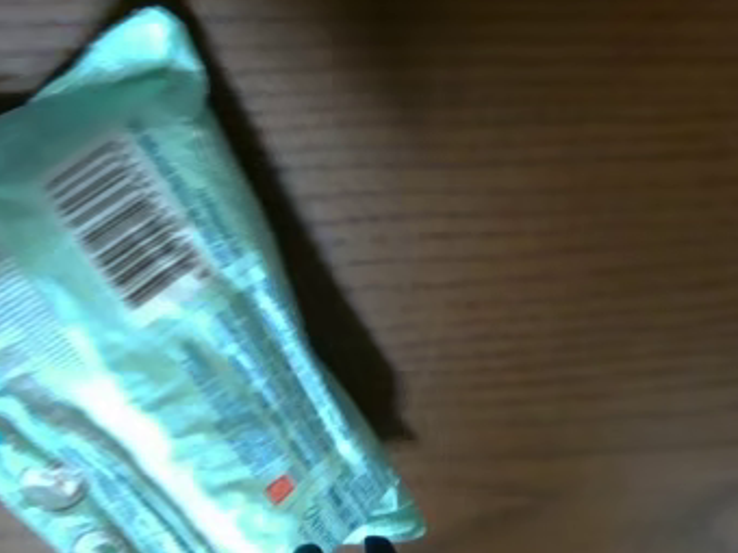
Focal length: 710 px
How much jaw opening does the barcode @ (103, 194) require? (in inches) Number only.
0.6
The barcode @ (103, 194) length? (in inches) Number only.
0.9
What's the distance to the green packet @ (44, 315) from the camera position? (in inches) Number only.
4.2
